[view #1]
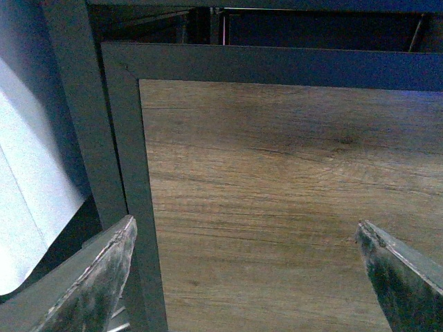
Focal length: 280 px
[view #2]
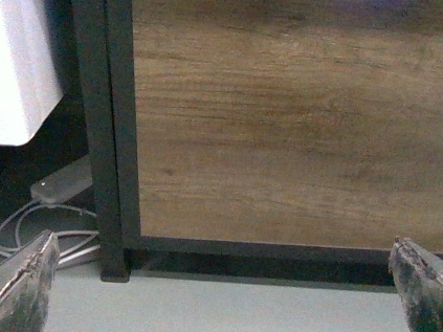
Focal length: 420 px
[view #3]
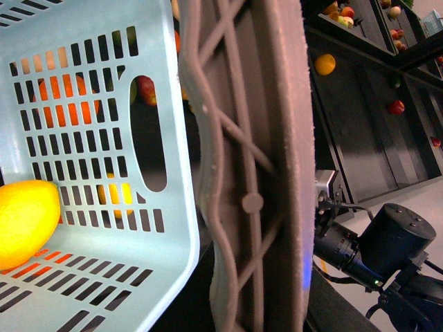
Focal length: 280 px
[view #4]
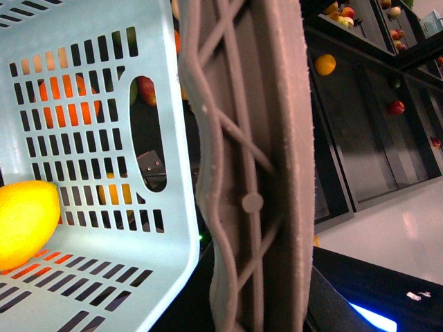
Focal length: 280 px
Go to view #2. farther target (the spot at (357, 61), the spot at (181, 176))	the spot at (181, 176)
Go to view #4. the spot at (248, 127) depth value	68 mm
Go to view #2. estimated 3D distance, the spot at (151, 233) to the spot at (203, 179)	143 mm
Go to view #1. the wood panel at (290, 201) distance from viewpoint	265 mm
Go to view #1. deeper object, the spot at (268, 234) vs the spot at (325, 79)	the spot at (268, 234)
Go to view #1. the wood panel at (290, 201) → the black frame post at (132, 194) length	153 mm
